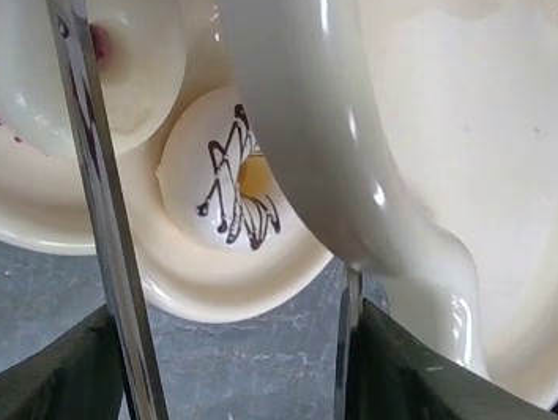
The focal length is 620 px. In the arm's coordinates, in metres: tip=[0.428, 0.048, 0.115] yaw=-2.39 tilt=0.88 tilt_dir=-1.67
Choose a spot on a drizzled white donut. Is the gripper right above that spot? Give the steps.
Drizzled white donut: at (223, 198)
Spot straight below the gripper: (62, 227)
Gap right in the picture ≈ 0.055 m
Gap up in the picture ≈ 0.005 m
Picture right, in the arm's axes = (cos(yaw), sin(yaw)) = (cos(-2.39), sin(-2.39)) = (-0.731, -0.683)
Picture up, in the arm's axes = (-sin(yaw), cos(yaw)) = (0.683, -0.731)
Move = gap right × picture right + gap up × picture up = 0.055 × (-0.731, -0.683) + 0.005 × (0.683, -0.731) = (-0.037, -0.041) m
Goal = tip + move = (0.428, 0.048) + (-0.037, -0.041) = (0.391, 0.007) m
Distance to move = √((-0.037)² + (-0.041)²) = 0.055 m
Lined up (within 0.02 m)? 0.055 ≥ 0.02, so no
